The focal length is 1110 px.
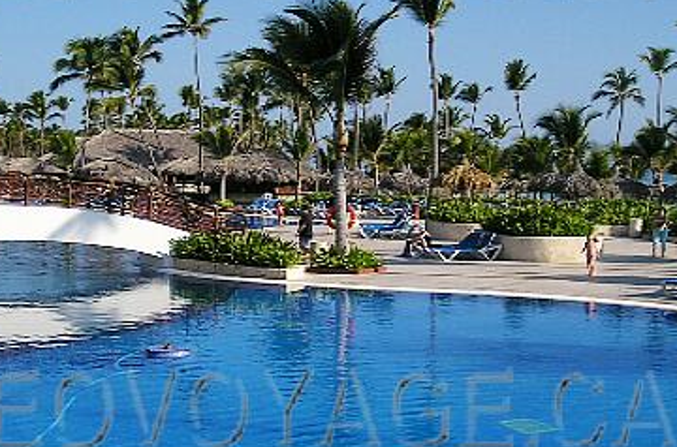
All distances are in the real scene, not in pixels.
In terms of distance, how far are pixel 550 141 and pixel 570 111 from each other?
16.3ft

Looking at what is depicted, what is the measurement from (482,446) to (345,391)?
2.80 meters

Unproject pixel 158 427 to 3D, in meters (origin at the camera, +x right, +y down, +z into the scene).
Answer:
(-2.03, 2.30, 12.45)

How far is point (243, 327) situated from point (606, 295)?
757 centimetres

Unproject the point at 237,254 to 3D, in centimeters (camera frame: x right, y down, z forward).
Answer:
(-236, 73, 2595)

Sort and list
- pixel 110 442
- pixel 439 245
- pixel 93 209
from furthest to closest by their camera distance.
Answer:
pixel 439 245, pixel 93 209, pixel 110 442

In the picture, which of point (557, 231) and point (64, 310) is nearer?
point (64, 310)

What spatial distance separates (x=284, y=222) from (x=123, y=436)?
30601 mm

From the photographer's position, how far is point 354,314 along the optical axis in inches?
810

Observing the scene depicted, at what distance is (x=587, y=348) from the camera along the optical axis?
17241mm

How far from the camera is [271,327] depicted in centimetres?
1915

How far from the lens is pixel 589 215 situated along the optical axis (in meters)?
38.6

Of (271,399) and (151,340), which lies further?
(151,340)

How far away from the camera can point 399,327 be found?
63.0 feet

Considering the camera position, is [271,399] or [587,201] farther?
[587,201]

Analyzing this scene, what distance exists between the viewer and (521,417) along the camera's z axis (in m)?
13.0

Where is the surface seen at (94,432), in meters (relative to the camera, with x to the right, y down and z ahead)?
(-2.70, 2.33, 12.21)

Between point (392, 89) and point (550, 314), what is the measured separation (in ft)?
185

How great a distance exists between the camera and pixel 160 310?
21.2 meters

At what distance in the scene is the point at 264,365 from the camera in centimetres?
1592

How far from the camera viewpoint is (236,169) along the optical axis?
165 ft

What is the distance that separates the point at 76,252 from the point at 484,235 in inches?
535

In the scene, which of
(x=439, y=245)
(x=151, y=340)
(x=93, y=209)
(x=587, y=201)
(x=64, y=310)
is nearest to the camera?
(x=151, y=340)
